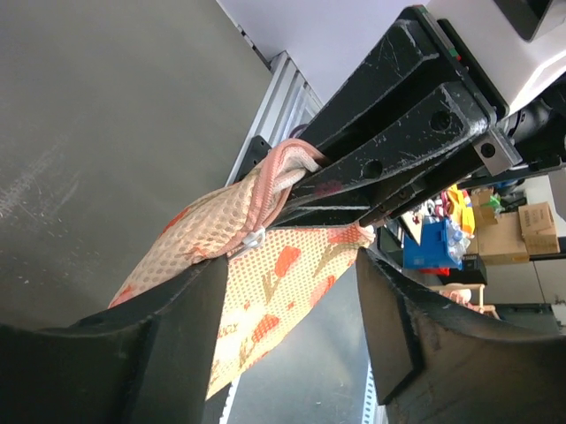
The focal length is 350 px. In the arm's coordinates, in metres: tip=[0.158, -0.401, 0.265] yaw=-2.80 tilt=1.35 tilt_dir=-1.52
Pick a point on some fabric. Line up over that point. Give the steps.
Fabric: at (278, 278)
Spot straight below the gripper: (68, 295)
Error right in the image: about 0.049 m
Error up in the image: about 0.002 m
Image right, in the arm's axes = (cos(yaw), sin(yaw)) = (cos(-2.80), sin(-2.80)) = (-0.942, -0.335)
Image up, in the arm's axes = (-sin(yaw), cos(yaw)) = (0.335, -0.942)
Move = error right * image right + error up * image up = 0.049 * (-0.942, -0.335) + 0.002 * (0.335, -0.942) = (-0.045, -0.018) m
Target = tip + move = (0.158, -0.401) + (-0.045, -0.018) = (0.113, -0.419) m
Length of the move = sqrt((-0.045)^2 + (-0.018)^2) = 0.048 m
Already lined up (within 0.02 m)? 0.048 >= 0.02, so no
